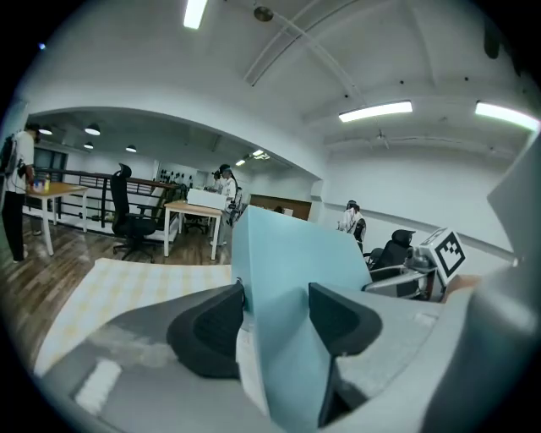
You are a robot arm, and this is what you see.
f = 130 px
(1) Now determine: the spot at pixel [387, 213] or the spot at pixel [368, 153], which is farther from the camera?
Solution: spot at pixel [368, 153]
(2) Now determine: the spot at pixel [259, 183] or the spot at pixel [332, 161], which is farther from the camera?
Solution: spot at pixel [259, 183]
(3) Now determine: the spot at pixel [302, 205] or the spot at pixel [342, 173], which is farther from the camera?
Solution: spot at pixel [302, 205]
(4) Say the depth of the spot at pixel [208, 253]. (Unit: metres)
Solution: 1.99
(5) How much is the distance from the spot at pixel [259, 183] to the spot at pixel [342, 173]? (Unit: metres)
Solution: 4.39
